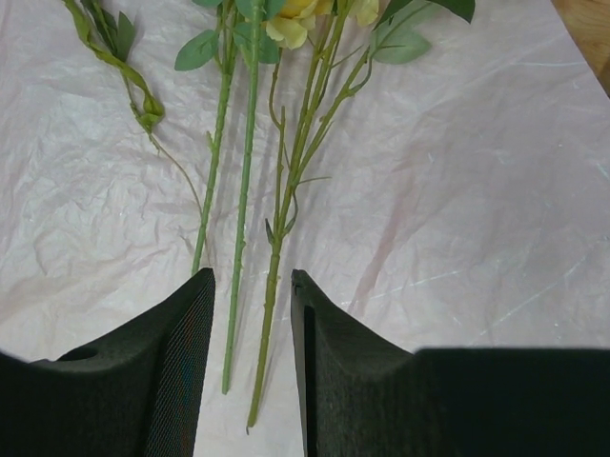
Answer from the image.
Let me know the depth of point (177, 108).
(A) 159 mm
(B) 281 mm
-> (B) 281 mm
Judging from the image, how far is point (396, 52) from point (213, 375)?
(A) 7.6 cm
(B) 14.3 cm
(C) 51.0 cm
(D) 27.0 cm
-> (D) 27.0 cm
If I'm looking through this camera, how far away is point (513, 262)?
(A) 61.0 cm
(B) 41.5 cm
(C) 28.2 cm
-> (C) 28.2 cm
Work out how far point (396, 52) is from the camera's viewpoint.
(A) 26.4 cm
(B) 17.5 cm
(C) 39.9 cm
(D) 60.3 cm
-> (A) 26.4 cm
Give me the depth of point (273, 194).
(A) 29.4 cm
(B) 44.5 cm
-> (A) 29.4 cm
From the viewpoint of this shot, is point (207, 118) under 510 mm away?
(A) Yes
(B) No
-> (A) Yes
